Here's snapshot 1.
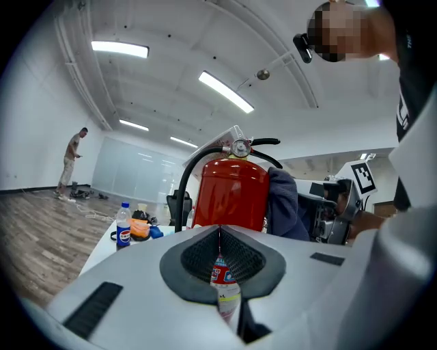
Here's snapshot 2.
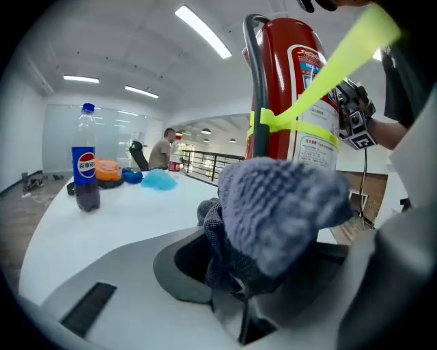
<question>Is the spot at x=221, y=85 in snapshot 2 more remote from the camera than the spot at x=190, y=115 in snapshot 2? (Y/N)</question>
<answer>N</answer>
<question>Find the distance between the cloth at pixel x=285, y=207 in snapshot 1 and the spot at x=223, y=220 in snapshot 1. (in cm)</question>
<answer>They're about 9.7 cm apart.</answer>
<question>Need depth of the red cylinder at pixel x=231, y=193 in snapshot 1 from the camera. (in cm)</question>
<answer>About 13.8 cm from the camera.</answer>
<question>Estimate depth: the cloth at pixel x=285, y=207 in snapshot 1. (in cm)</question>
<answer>It's 13.9 cm away.</answer>
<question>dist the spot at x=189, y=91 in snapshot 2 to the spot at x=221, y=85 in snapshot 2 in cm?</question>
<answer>I get 154.8 cm.</answer>
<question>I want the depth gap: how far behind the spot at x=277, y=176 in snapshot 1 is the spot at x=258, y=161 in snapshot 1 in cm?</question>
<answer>That's about 295.8 cm.</answer>
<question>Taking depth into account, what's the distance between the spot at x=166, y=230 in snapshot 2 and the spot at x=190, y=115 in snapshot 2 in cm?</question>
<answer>My estimate is 441.7 cm.</answer>
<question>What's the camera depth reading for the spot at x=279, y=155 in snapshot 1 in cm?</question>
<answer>Looks like 257.5 cm.</answer>
